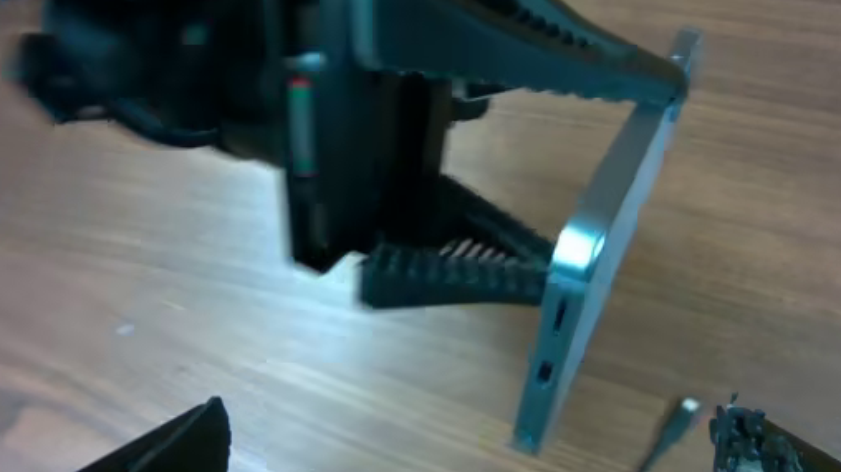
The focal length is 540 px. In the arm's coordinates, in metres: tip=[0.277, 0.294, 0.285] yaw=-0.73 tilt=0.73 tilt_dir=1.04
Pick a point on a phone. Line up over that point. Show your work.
Phone: at (601, 254)
Spot straight below the gripper: (545, 405)
Offset right in the picture ~ 0.023 m
Offset up in the picture ~ 0.031 m
Picture right, in the arm's axes = (cos(yaw), sin(yaw)) = (cos(-0.73), sin(-0.73)) = (0.745, -0.667)
Picture up, in the arm's axes = (-sin(yaw), cos(yaw)) = (0.667, 0.745)
Move = offset right * picture right + offset up * picture up = 0.023 * (0.745, -0.667) + 0.031 * (0.667, 0.745) = (0.038, 0.008) m
Target = tip + move = (0.277, 0.294) + (0.038, 0.008) = (0.315, 0.302) m
Distance to move = sqrt(0.038**2 + 0.008**2) = 0.039 m
Lined up before the move (within 0.02 m)? 0.039 >= 0.02, so no
